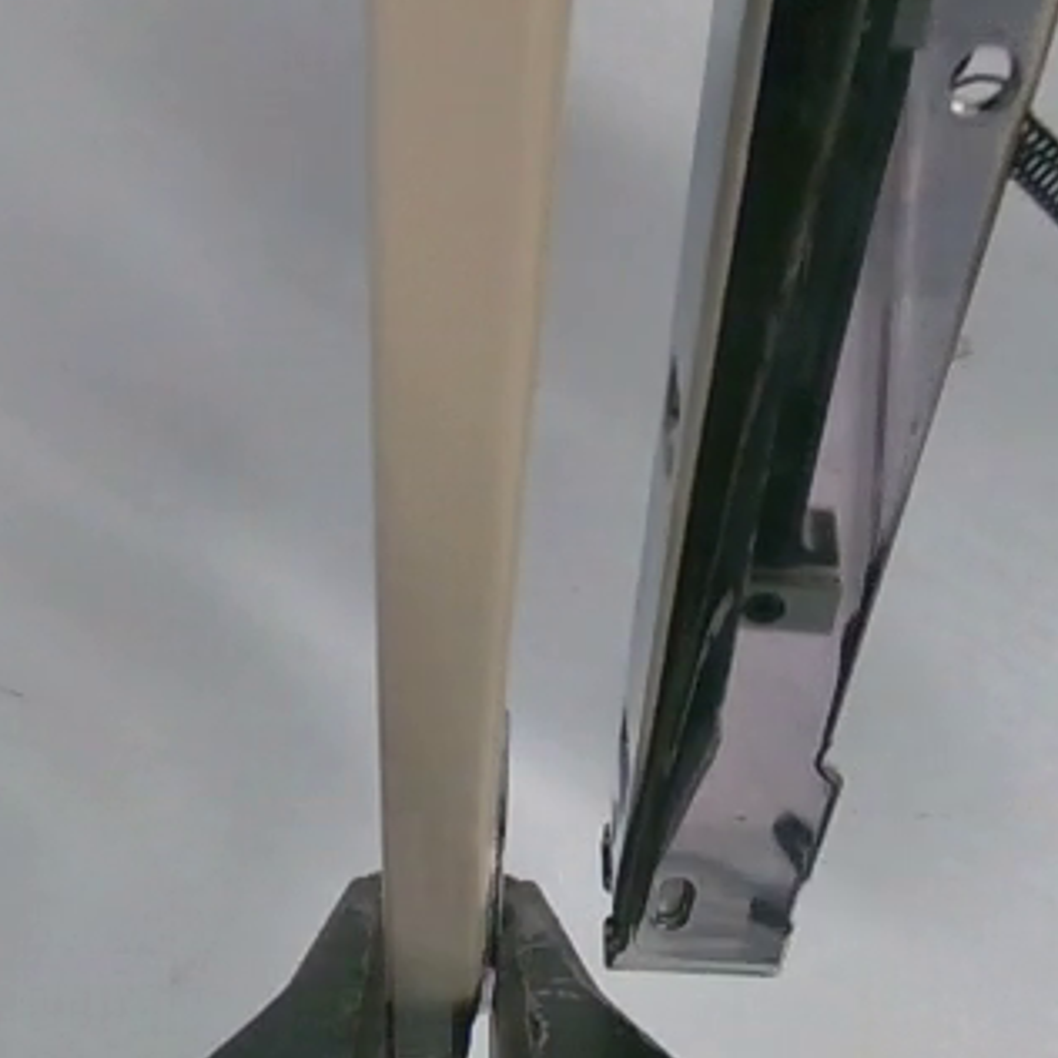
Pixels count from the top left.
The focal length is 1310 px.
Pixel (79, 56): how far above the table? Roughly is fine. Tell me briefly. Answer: Relative to the table, the height of pixel (79, 56) is 0 cm.
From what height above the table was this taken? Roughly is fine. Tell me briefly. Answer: The camera is 22 cm above the table.
